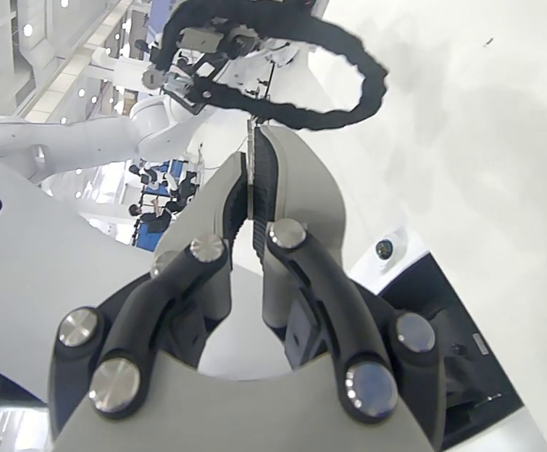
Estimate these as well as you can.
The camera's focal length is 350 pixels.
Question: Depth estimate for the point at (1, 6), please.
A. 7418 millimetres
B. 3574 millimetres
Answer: B

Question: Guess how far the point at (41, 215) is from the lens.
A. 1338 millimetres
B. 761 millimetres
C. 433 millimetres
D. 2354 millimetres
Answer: C

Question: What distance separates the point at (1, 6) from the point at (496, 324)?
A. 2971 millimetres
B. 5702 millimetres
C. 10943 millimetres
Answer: B

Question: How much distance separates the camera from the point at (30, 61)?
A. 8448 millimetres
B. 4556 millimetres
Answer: B

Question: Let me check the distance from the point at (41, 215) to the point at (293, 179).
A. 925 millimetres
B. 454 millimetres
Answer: B

